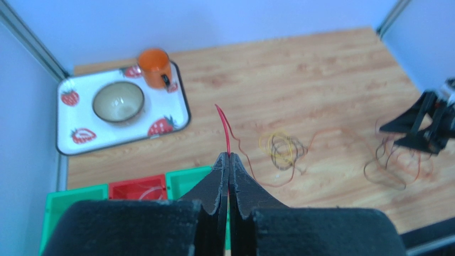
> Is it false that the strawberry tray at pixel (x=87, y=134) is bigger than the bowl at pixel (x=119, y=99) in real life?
no
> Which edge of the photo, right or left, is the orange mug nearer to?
left
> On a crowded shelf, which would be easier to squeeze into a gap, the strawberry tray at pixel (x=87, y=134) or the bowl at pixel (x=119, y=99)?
the bowl
